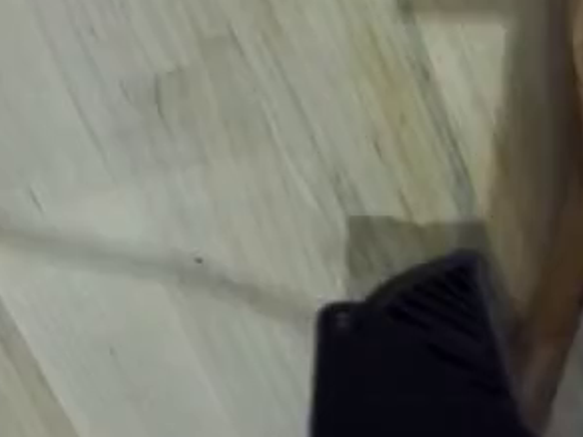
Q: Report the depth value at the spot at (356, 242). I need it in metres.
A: Approx. 0.204 m.
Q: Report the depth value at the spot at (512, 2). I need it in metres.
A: Approx. 0.184 m.
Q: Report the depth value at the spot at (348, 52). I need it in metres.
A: Approx. 0.192 m.
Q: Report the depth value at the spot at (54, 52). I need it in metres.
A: Approx. 0.200 m.
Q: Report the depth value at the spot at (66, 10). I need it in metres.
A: Approx. 0.197 m.
